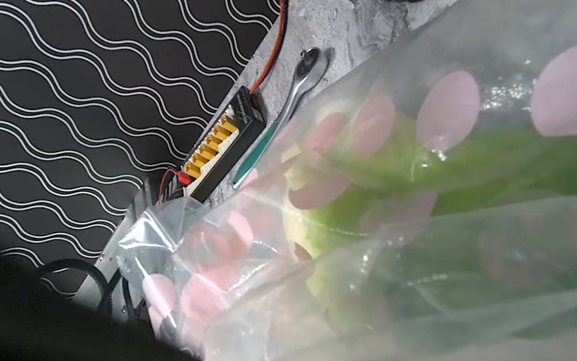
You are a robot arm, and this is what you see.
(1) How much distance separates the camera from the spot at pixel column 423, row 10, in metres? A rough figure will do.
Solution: The distance from the camera to the spot at pixel column 423, row 10 is 0.30 metres.
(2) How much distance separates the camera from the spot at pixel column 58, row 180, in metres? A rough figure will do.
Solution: The distance from the camera to the spot at pixel column 58, row 180 is 0.55 metres.
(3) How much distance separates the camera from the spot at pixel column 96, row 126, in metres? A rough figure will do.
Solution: The distance from the camera to the spot at pixel column 96, row 126 is 0.53 metres.
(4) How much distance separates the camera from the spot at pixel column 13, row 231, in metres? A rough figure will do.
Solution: The distance from the camera to the spot at pixel column 13, row 231 is 0.56 metres.
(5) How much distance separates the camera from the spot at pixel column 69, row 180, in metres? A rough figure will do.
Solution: The distance from the camera to the spot at pixel column 69, row 180 is 0.55 metres.
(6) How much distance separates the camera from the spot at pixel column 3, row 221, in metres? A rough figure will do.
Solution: The distance from the camera to the spot at pixel column 3, row 221 is 0.55 metres.
